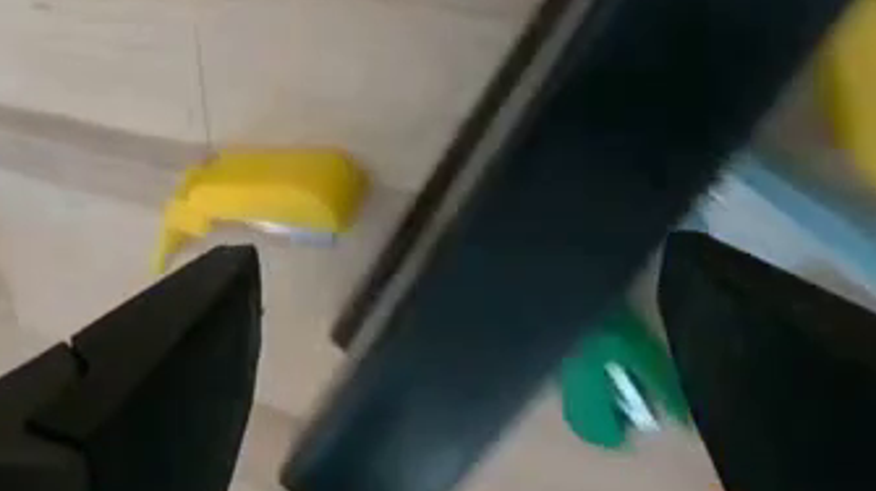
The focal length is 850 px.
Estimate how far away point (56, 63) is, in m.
0.21
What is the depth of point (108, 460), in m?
0.06
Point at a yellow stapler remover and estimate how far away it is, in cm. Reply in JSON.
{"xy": [278, 191], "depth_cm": 19.2}
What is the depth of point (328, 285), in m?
0.23
